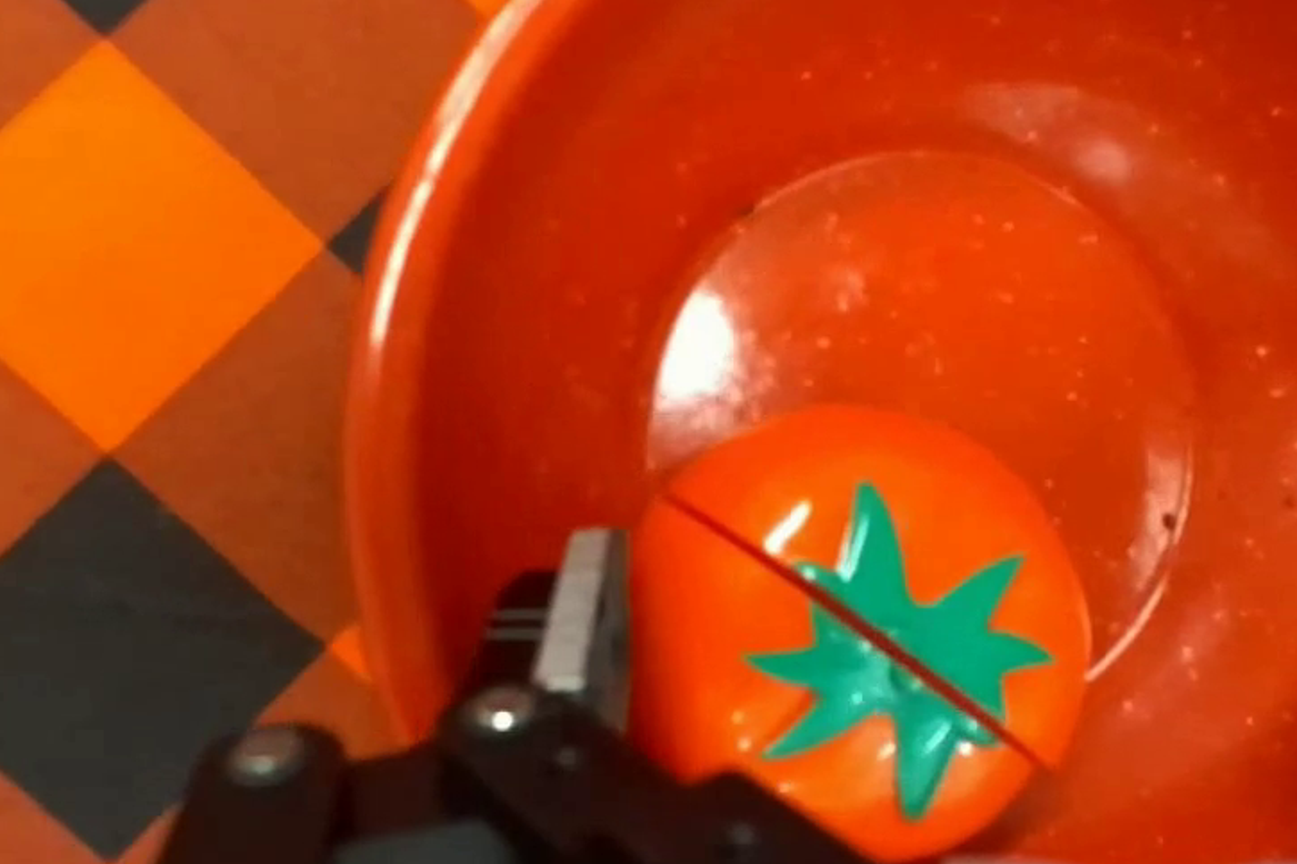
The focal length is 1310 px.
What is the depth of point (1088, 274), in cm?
20.5
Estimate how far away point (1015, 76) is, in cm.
19.3
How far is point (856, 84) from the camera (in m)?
0.189
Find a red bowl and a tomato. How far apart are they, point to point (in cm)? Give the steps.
Red bowl: at (1031, 113), depth ≈ 19.7 cm
Tomato: at (881, 507), depth ≈ 17.2 cm
Difference in the image plane ≈ 6.3 cm
Depth difference = 19.7 - 17.2 = 2.5 cm
Straight-line distance = √(difference in the image plane² + depth difference²) = √(6.3² + 2.5²) = 6.8 cm
